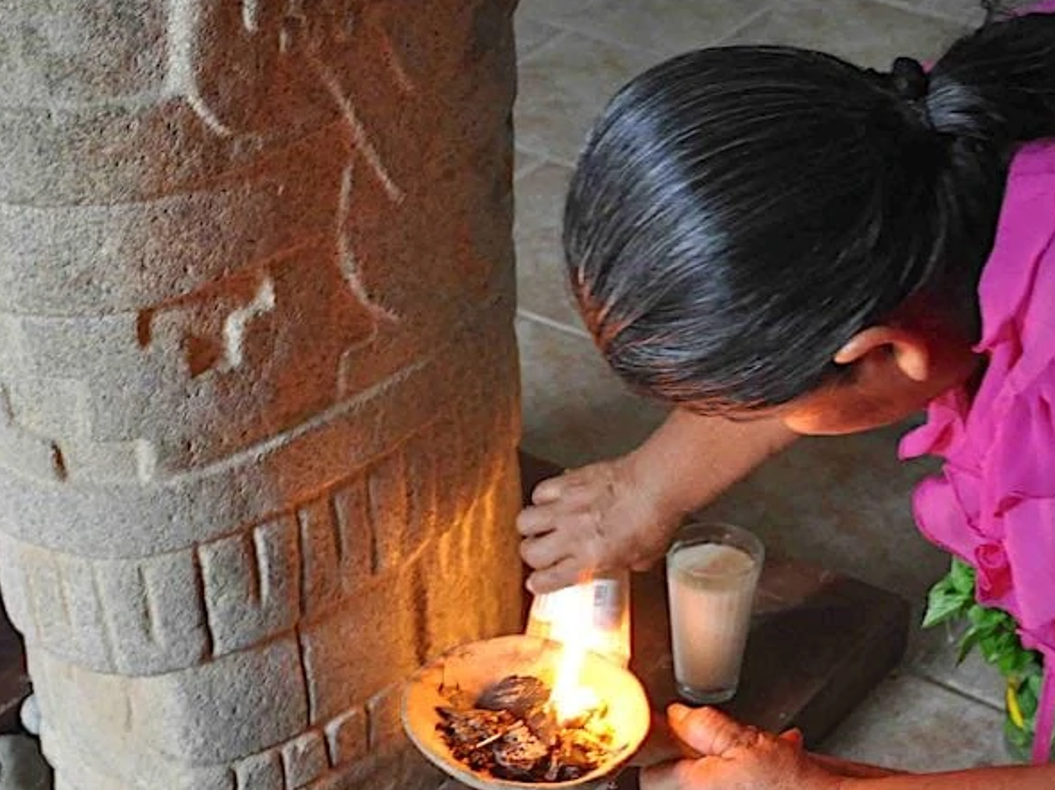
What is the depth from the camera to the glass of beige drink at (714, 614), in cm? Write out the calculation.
Edge pixels: (714, 523), (714, 704)
Physical span across the view ≈ 18.1 cm
Span in the image = 704 − 523 = 181 px
Focal length ≈ 2320 px
Distance from the camera = focal length × physical span ÷ span in the image = 2320 × 18.1 ÷ 181 = 232.0 cm
